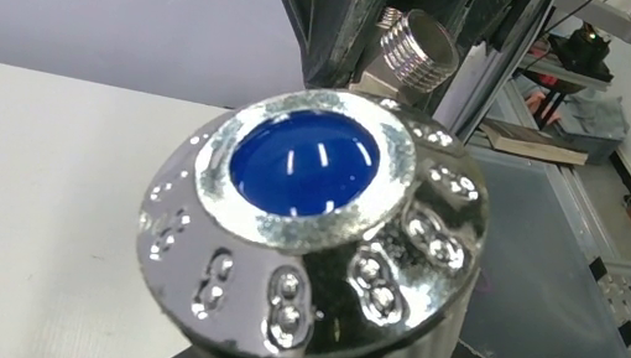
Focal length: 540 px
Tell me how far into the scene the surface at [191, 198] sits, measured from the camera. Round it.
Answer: 6 centimeters
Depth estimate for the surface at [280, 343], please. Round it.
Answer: 5 centimeters
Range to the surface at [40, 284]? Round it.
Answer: 56 centimeters
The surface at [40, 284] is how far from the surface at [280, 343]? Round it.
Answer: 58 centimeters
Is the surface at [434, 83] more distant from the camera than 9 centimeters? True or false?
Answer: true
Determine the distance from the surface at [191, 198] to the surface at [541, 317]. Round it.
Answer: 76 centimeters
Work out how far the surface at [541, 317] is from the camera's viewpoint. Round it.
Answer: 72 centimeters
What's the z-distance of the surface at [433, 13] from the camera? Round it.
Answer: 18 centimeters
